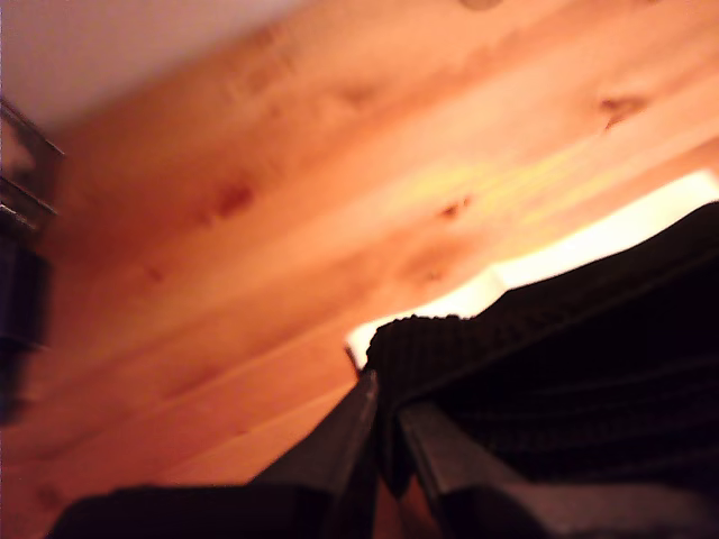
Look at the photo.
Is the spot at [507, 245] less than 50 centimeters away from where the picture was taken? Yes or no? yes
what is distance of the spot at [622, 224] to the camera The depth is 34.6 centimeters.
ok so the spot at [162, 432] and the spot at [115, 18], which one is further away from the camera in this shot It would be the spot at [115, 18].
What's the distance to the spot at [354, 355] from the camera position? It's about 36.1 centimeters away.
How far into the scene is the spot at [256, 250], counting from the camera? It's 43.2 centimeters away.
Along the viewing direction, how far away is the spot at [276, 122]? Estimated at 49.8 centimeters.
